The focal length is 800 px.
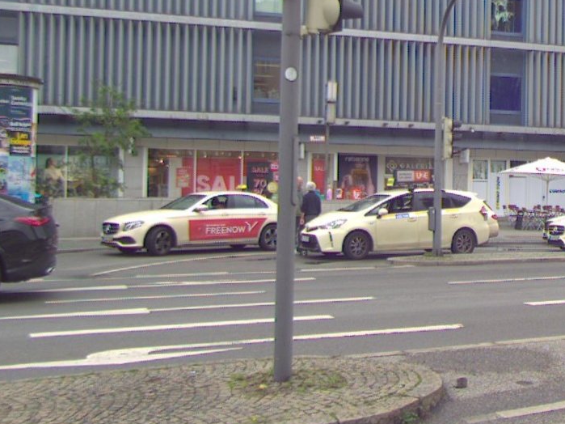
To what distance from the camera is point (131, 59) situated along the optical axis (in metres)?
36.4

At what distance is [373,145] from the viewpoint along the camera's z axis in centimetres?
3854

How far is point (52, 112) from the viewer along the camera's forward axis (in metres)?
36.2

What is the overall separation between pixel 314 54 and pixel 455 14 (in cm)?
697

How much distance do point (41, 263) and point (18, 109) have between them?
11173 mm

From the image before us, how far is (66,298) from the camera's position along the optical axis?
11077 millimetres

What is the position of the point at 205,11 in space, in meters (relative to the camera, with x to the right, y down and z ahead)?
(-3.18, -8.35, 35.89)

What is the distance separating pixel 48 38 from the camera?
117 feet

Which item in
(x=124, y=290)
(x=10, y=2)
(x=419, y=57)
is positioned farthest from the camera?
(x=419, y=57)

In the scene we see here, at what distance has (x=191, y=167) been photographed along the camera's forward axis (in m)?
37.8

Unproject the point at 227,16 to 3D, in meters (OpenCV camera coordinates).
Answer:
(-2.26, -8.20, 35.85)

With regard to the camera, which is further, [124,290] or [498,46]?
[498,46]

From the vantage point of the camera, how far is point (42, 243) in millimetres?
11483

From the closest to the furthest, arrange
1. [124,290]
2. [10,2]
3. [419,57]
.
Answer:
[124,290]
[10,2]
[419,57]

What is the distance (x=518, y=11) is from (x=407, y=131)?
8.24 meters

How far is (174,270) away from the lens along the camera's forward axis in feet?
47.6

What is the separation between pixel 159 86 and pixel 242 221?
1762 cm

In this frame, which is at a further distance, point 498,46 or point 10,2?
point 498,46

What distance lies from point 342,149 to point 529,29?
1082cm

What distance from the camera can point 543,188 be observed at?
32.7 m

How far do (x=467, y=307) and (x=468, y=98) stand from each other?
29.3 meters

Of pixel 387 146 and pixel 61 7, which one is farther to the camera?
pixel 387 146

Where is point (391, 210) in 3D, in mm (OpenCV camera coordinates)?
(2508, -12, 18222)
